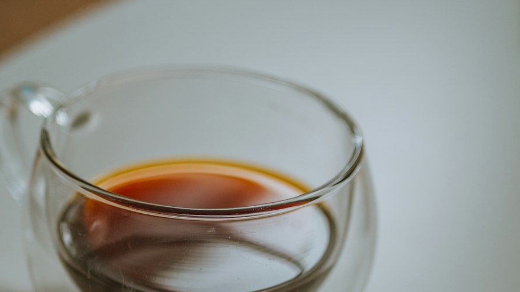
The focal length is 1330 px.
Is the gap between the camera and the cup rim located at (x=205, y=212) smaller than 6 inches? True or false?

false

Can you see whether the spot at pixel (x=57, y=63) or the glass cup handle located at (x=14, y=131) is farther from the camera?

the spot at pixel (x=57, y=63)

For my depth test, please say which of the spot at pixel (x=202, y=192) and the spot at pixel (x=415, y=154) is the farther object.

the spot at pixel (x=415, y=154)

